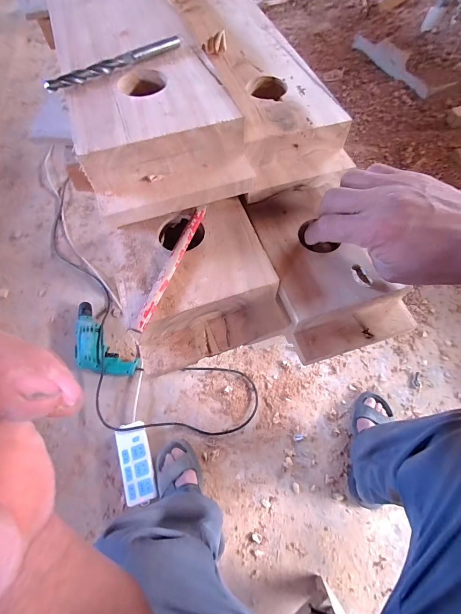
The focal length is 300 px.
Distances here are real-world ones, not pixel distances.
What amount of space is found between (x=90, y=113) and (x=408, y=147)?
60.27 inches

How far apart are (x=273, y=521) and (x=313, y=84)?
88.4 cm

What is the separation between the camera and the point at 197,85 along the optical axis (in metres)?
0.267

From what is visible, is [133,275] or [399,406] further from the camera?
[399,406]

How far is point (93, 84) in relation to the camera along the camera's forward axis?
0.895 ft

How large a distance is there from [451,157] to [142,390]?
1.522 m

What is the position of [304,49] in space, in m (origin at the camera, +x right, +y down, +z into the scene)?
(0.461, -1.602, 1.875)

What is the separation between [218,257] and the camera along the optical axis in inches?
10.85

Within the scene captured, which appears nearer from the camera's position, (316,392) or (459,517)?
(459,517)

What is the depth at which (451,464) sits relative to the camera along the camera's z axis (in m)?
0.377

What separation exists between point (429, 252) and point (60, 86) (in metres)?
0.335

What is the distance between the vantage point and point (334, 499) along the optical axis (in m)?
0.770

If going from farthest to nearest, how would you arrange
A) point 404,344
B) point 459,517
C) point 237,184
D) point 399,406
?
1. point 404,344
2. point 399,406
3. point 459,517
4. point 237,184

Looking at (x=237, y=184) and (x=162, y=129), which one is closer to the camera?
(x=162, y=129)

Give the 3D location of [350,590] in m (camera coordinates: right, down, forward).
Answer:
(0.272, 0.644, 0.685)

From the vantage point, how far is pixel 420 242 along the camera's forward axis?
225 mm

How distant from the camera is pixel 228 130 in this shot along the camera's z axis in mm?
251

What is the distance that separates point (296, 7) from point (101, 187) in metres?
2.647

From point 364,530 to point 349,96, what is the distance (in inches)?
74.16

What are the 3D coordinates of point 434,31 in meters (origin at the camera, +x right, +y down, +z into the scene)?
(0.919, -1.242, 1.361)

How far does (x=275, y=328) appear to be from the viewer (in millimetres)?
278

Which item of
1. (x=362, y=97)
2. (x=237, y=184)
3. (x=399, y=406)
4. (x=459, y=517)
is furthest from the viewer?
(x=362, y=97)

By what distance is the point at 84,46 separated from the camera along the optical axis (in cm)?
30.5
